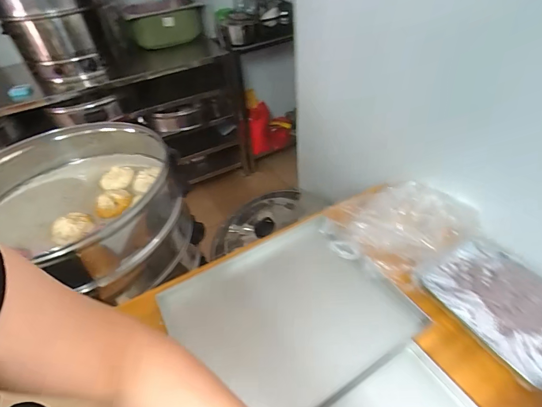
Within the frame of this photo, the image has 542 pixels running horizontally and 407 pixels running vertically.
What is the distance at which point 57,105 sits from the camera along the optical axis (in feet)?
5.00

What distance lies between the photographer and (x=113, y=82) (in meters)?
1.67

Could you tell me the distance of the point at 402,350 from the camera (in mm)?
543

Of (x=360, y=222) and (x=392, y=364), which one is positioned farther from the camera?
(x=360, y=222)

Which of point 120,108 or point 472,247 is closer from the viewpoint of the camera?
point 472,247

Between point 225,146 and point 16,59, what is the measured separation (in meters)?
1.22

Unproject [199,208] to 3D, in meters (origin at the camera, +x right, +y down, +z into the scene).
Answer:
(-0.492, 0.035, 2.183)

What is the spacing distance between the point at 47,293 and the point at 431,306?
0.61 metres

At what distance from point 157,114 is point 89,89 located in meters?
0.34

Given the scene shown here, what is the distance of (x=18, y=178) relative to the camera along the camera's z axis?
92.1 centimetres

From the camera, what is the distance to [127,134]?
932 millimetres

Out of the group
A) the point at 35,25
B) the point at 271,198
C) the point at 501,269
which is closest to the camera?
the point at 501,269

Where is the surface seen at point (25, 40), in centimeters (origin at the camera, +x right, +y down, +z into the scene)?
(-113.1, -74.8, 146.1)

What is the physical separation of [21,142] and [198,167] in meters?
1.44

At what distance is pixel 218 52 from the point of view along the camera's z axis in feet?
5.74

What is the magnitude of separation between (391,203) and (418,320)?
0.27 m

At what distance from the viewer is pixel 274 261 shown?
2.231 feet

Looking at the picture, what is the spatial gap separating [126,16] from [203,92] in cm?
52.6

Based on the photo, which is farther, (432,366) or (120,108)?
(120,108)

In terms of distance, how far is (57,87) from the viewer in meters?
1.56

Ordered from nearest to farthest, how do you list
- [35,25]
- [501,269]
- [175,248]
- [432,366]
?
[432,366] → [501,269] → [175,248] → [35,25]

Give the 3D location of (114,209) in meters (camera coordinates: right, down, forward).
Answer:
(-0.384, 0.016, 0.776)

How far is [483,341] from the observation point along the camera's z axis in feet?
1.69
